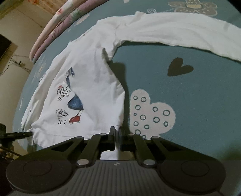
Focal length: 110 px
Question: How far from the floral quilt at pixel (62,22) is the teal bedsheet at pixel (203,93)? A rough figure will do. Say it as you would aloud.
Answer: forty-six inches

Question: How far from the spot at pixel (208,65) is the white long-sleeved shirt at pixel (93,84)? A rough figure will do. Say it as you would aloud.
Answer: eight inches

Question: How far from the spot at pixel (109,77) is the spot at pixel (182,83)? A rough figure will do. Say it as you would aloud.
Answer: four inches

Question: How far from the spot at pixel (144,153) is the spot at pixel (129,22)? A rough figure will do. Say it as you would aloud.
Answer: thirteen inches

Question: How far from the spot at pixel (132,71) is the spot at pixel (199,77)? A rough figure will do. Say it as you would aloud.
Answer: five inches

